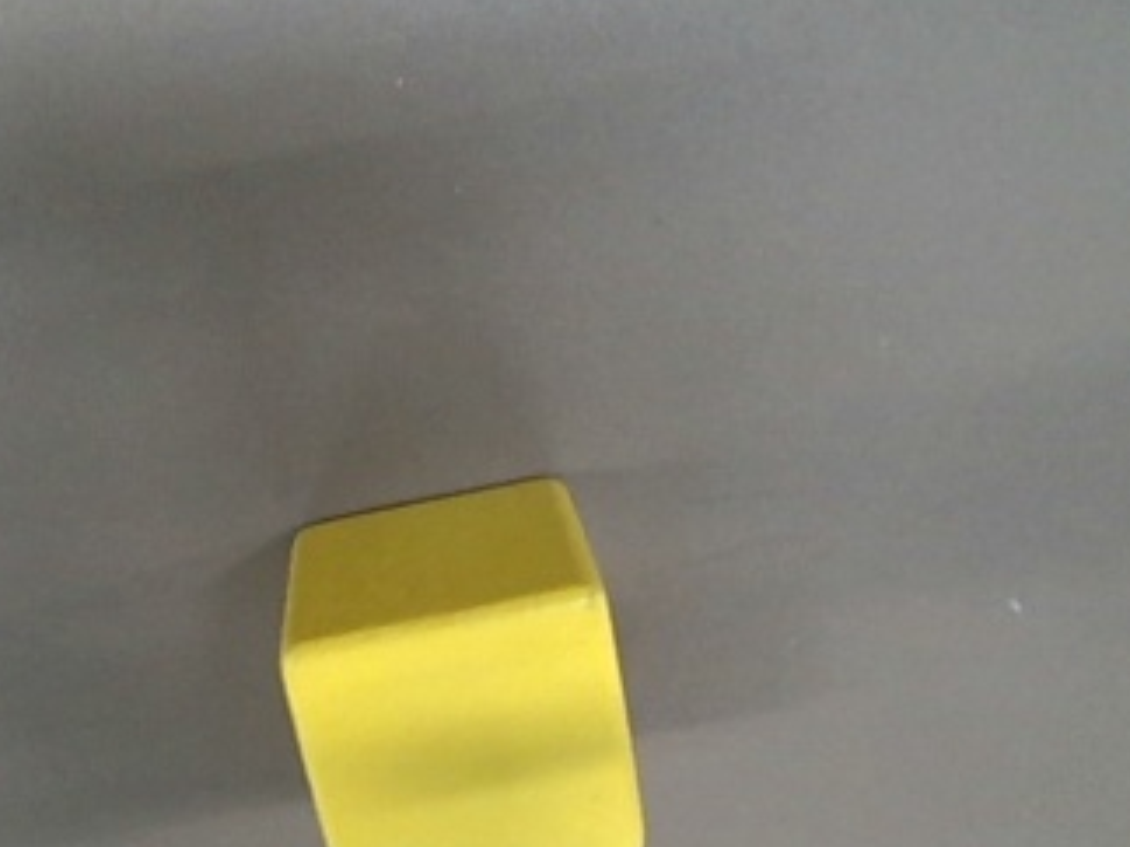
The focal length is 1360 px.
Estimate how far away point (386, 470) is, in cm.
23.7
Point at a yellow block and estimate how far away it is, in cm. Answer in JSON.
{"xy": [449, 635], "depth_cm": 19.5}
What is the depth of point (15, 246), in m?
0.22
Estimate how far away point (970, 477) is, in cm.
23.7
